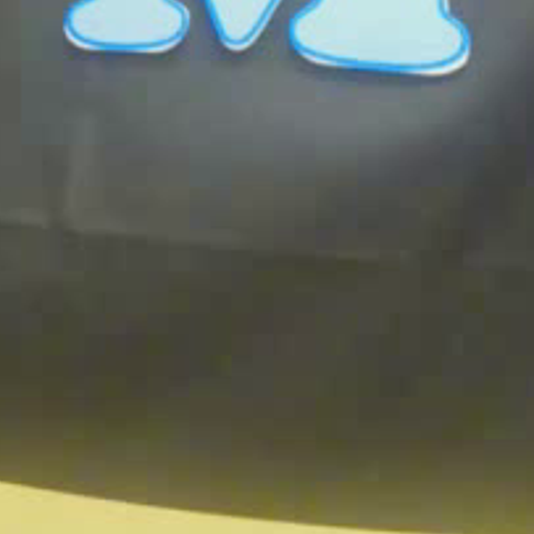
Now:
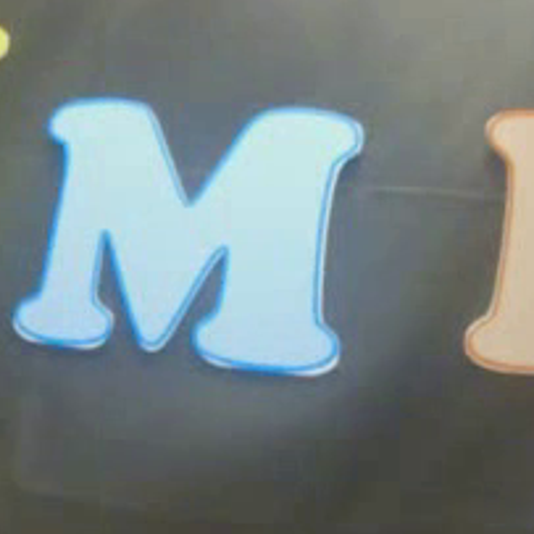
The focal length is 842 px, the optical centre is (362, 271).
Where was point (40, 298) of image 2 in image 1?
out of view
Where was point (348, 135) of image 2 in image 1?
out of view
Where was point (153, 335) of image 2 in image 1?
[240, 31]
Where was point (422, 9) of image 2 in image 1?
out of view
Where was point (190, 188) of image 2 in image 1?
out of view
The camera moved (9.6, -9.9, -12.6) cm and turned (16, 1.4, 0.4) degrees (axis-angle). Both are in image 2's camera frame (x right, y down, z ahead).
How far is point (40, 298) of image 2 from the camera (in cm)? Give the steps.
Match in image 1: out of view, so can't triangulate
Depth by eye ≈ 82.9 cm
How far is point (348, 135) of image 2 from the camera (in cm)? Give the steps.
Match in image 1: out of view, so can't triangulate
Depth by eye ≈ 86.8 cm
